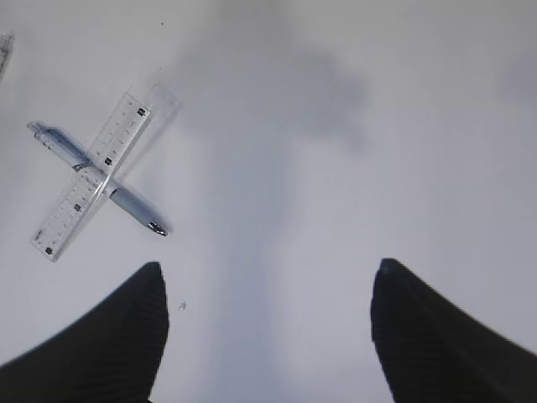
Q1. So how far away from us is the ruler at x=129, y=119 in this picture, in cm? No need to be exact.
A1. 32

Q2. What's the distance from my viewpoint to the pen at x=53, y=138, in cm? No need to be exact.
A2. 35

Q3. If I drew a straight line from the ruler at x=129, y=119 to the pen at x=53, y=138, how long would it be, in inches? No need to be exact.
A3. 3

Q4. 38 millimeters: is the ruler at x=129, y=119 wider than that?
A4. No

